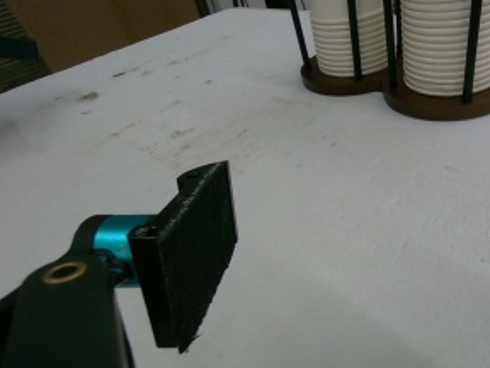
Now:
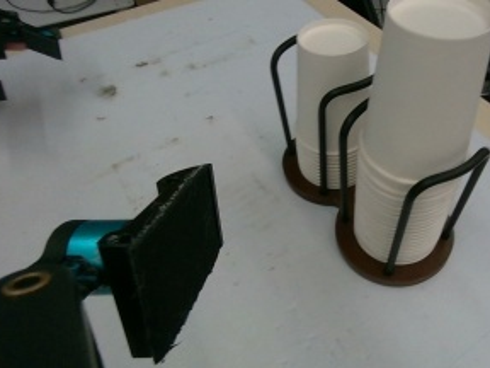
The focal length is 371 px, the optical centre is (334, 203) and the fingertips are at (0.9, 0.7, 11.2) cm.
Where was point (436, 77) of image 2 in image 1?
out of view
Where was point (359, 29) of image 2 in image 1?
out of view
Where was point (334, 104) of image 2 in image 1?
out of view
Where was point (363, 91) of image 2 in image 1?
out of view
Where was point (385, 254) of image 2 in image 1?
[458, 84]
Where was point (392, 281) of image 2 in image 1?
[475, 112]
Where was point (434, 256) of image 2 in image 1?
out of view
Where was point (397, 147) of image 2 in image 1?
out of view
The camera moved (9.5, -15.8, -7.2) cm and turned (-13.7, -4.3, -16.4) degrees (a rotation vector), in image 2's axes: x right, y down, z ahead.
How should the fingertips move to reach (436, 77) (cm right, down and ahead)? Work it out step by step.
Same point in image 1: out of view, so can't triangulate
Depth ~ 18.0 cm
Right of the camera = (x - centre x) * depth / focal length = (436 - 334) * 18.0 / 371 = 4.9 cm
Down from the camera = (y - centre y) * depth / focal length = (77 - 203) * 18.0 / 371 = -6.1 cm
Offset = (right, down, depth) - fingertips = (4.9, -6.1, 18.0) - (0.9, 0.7, 11.2) = (4.0, -6.8, 6.8) cm
Between the fingers? no
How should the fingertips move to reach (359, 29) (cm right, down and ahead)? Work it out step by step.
Same point in image 1: out of view, so can't triangulate
Depth ~ 29.0 cm
Right of the camera = (x - centre x) * depth / focal length = (359 - 334) * 29.0 / 371 = 2.0 cm
Down from the camera = (y - centre y) * depth / focal length = (29 - 203) * 29.0 / 371 = -13.6 cm
Offset = (right, down, depth) - fingertips = (2.0, -13.6, 29.0) - (0.9, 0.7, 11.2) = (1.1, -14.3, 17.8) cm
Between the fingers? no
